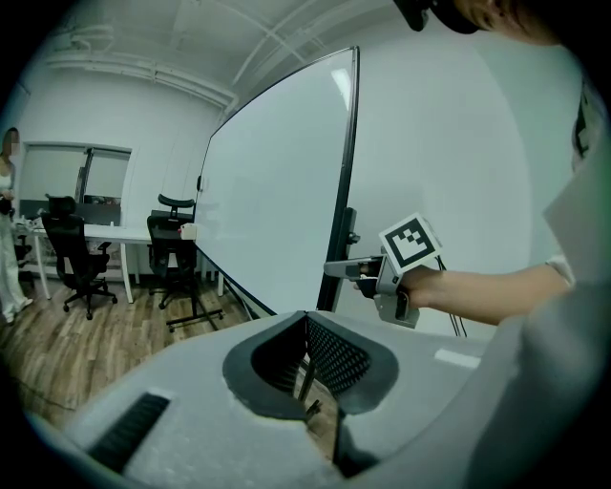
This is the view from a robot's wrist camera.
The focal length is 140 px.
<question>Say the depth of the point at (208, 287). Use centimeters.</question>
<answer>179.2 centimeters.</answer>
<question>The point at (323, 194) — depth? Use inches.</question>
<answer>11.9 inches.</answer>
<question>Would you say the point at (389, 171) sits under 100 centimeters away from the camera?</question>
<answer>Yes.</answer>
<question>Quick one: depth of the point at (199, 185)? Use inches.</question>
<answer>34.2 inches.</answer>
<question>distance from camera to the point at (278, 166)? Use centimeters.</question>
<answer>39.0 centimeters.</answer>
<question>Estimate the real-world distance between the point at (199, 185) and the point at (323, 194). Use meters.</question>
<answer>1.045 meters.</answer>
